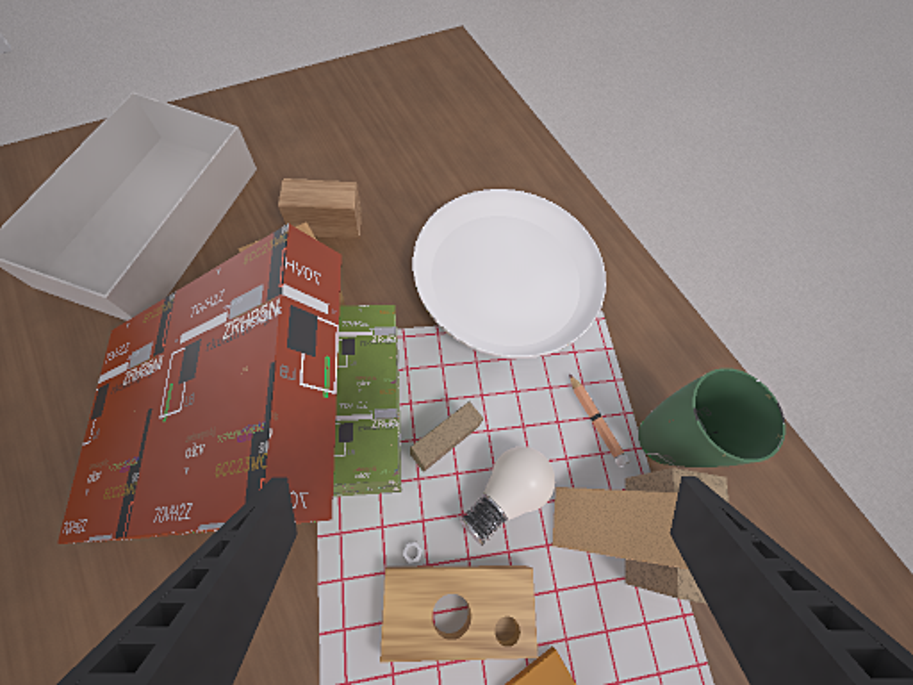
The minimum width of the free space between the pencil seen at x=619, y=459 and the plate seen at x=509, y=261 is 2.4 cm.
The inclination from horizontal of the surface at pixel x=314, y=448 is 52°.
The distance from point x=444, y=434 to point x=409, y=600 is 11.4 cm.
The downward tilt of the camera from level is 67°.
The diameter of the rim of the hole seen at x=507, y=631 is 1.8 cm.
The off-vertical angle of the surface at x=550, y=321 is 90°.
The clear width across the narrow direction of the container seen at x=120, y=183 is 10.4 cm.
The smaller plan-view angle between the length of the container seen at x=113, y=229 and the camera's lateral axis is 72°.
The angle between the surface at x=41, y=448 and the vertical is 90°.
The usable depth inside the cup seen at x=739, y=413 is 8.9 cm.
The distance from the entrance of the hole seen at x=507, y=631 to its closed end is 1.5 cm.
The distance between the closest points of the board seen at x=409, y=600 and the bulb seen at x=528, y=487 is 1.5 cm.
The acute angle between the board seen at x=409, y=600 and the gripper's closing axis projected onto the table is 0°.
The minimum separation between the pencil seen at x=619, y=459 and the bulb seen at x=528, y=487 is 6.1 cm.
